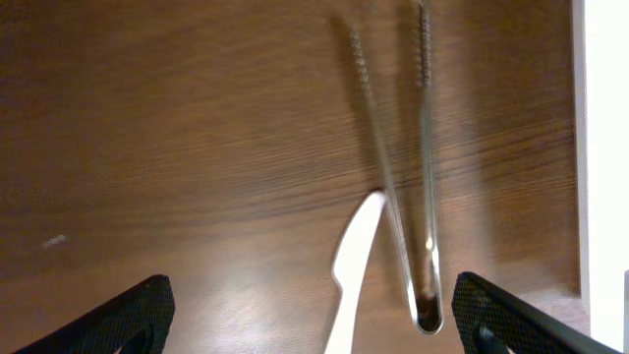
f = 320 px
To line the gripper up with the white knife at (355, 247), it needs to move 3.1 centimetres right.
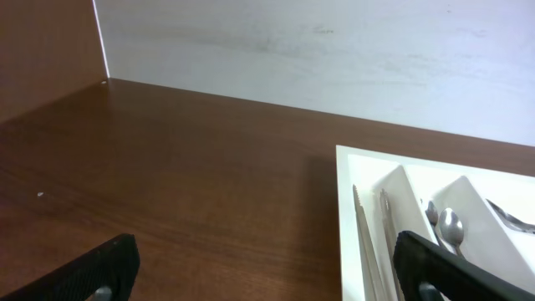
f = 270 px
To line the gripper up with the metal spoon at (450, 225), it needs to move 22.3 centimetres right.
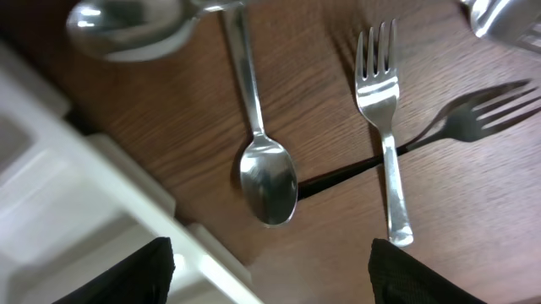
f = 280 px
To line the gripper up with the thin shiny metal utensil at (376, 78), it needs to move 6.8 centimetres right.
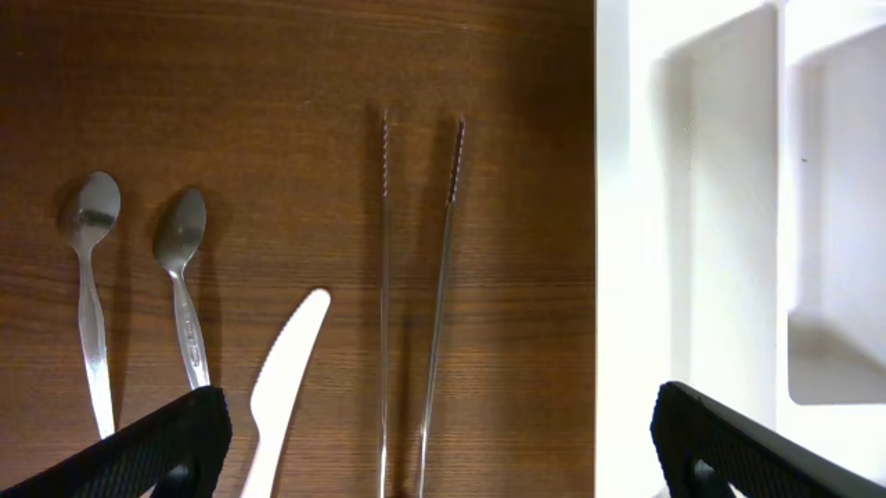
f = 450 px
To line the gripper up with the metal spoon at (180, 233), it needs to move 13.7 centimetres left.
